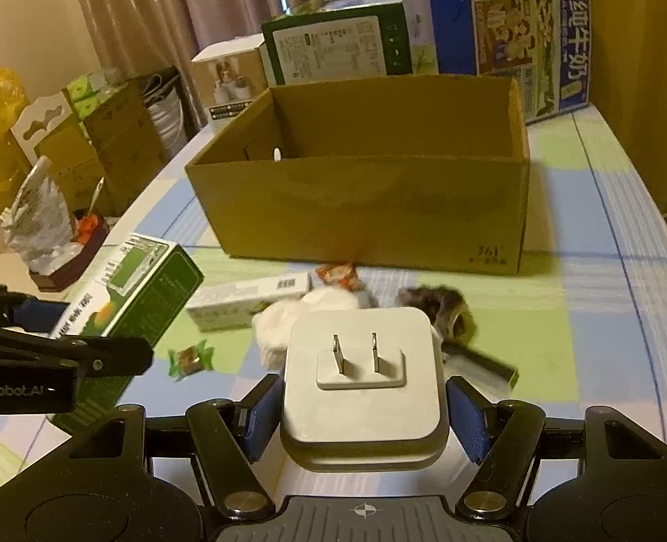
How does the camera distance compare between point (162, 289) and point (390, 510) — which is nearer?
point (390, 510)

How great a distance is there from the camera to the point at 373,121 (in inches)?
20.93

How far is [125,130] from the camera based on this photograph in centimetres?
127.6

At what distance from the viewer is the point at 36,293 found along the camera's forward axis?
105.5cm

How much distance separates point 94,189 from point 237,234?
3.440ft

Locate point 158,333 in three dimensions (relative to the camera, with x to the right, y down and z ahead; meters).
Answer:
(-0.095, 0.032, 0.205)

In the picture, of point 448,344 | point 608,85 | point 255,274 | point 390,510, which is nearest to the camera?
point 390,510

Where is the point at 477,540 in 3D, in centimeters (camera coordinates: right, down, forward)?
(2.0, 3.8, 4.6)

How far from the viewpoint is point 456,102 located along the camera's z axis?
18.57 inches

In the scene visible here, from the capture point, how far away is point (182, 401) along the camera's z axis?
0.35 meters

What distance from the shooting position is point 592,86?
0.62m

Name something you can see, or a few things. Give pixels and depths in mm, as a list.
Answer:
- white plug adapter (363, 383): 126 mm
- small white carton (248, 299): 381 mm
- cardboard box (366, 203): 370 mm

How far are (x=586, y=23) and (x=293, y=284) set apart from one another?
0.65m

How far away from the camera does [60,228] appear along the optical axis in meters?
1.10

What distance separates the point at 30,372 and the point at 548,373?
34.2 centimetres

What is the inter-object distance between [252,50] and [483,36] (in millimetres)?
345

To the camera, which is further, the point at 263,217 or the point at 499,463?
the point at 263,217

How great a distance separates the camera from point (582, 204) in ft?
1.42
